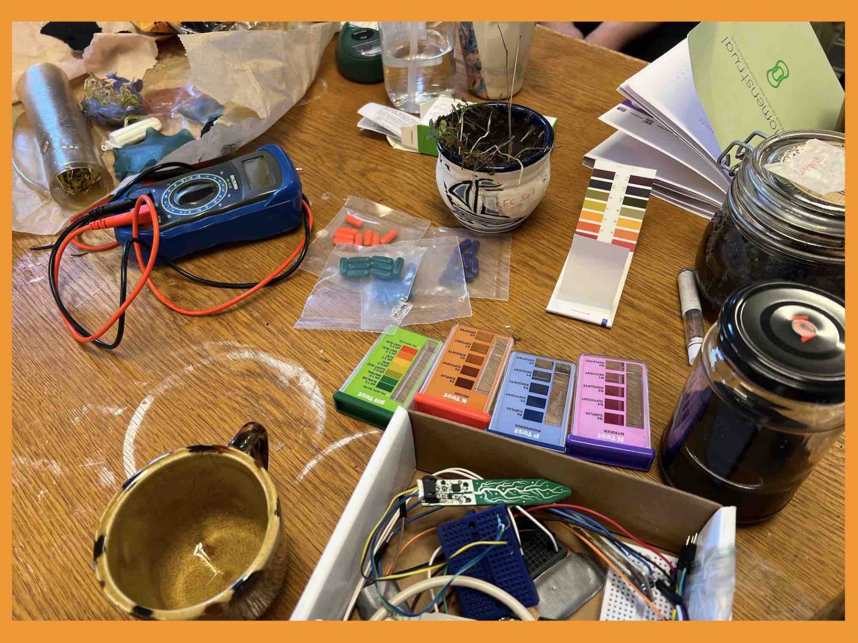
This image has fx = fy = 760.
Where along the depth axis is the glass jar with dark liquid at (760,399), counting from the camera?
37.8 centimetres
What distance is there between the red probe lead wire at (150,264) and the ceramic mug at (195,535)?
21.3 centimetres
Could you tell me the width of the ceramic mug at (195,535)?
9.7 centimetres
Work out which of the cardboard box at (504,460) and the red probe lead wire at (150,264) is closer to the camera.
The cardboard box
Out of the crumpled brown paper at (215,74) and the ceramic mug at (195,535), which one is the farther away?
The crumpled brown paper
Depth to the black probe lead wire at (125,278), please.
54.9 centimetres
